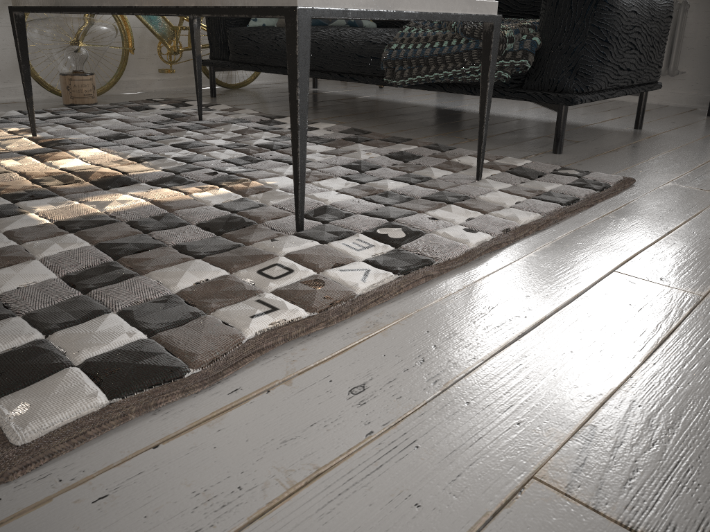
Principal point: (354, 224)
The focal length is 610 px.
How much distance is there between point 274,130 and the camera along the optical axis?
2.46 meters

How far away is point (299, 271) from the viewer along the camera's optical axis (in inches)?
41.6

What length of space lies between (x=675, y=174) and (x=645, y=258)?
870 mm

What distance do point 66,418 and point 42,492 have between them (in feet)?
0.30

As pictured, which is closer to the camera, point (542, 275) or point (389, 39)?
point (542, 275)

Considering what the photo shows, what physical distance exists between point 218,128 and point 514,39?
119cm

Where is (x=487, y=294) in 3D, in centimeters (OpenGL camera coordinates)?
(23, -12, -105)

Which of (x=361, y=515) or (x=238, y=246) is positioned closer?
(x=361, y=515)

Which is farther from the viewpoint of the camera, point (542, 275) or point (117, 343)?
point (542, 275)

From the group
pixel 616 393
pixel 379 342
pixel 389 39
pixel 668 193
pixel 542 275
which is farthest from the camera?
pixel 389 39

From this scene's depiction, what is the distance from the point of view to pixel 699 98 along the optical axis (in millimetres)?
3581

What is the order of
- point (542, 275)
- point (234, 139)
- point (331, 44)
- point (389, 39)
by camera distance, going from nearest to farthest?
1. point (542, 275)
2. point (234, 139)
3. point (389, 39)
4. point (331, 44)

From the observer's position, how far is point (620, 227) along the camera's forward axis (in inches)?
55.7

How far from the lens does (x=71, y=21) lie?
2876 mm

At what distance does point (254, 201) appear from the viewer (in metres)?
1.50

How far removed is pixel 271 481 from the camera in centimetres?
62

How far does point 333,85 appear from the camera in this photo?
4.38 m

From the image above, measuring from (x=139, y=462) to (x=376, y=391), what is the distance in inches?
11.3

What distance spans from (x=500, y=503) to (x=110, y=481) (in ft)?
1.27

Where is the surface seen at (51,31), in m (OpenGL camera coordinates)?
(-1.40, 0.89, -2.84)

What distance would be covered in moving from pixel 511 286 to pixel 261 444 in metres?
0.57

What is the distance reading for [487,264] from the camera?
47.0 inches

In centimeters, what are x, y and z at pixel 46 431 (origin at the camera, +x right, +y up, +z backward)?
(-33, -22, -66)
